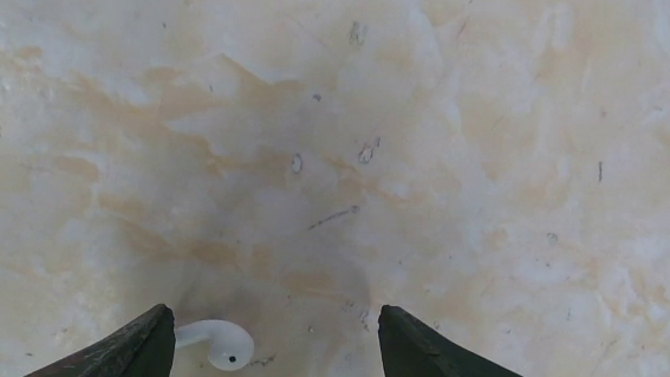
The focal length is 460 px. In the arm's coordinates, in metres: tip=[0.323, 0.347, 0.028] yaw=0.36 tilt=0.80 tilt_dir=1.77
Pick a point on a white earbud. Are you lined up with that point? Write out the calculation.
White earbud: at (223, 345)
Spot straight below the gripper: (275, 306)
Error right in the picture ≈ -0.018 m
Error up in the picture ≈ -0.013 m
Picture right, in the arm's axes = (cos(yaw), sin(yaw)) = (cos(0.36), sin(0.36)) = (0.936, 0.352)
Picture up, in the arm's axes = (-sin(yaw), cos(yaw)) = (-0.352, 0.936)
Move = error right · picture right + error up · picture up = -0.018 · (0.936, 0.352) + (-0.013) · (-0.352, 0.936) = (-0.012, -0.019) m
New position = tip + move = (0.323, 0.347) + (-0.012, -0.019) = (0.311, 0.328) m
Distance to move = √((-0.012)² + (-0.019)²) = 0.022 m
Lined up (within 0.02 m)? 0.022 ≥ 0.02, so no
